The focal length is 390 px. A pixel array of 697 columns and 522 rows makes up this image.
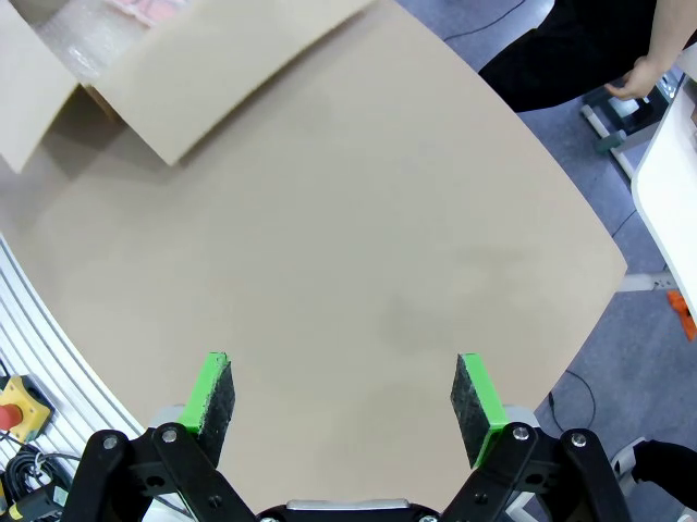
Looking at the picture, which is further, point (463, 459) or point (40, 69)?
point (463, 459)

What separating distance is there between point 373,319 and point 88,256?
328 millimetres

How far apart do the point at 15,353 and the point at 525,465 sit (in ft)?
2.362

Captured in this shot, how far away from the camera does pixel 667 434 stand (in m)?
1.371

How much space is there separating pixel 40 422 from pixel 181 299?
1.189ft

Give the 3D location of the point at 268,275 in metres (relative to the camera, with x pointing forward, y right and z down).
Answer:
(0.405, -0.084, 0.008)

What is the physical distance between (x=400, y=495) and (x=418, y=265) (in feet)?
0.895

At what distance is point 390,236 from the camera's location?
0.429m

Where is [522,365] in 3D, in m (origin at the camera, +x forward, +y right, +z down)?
(0.444, 0.213, 0.120)

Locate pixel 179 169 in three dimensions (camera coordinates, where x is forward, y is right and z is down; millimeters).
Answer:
(390, -184, -108)

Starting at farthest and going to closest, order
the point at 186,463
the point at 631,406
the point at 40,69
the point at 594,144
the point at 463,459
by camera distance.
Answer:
the point at 594,144
the point at 631,406
the point at 463,459
the point at 40,69
the point at 186,463

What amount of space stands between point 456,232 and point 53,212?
1.574 ft

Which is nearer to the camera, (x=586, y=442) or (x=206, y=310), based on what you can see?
(x=586, y=442)

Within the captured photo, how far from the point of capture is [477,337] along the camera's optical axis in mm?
437

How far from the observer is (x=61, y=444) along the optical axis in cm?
47.4

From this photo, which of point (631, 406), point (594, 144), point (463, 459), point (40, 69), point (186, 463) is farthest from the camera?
point (594, 144)

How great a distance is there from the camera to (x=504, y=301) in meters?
0.447

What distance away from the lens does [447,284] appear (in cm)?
43.6

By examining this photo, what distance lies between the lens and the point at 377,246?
0.426 m

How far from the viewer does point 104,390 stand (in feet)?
1.646

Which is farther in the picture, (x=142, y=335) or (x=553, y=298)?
(x=553, y=298)

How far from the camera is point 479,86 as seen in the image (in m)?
0.469

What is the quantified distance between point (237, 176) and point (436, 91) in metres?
0.266
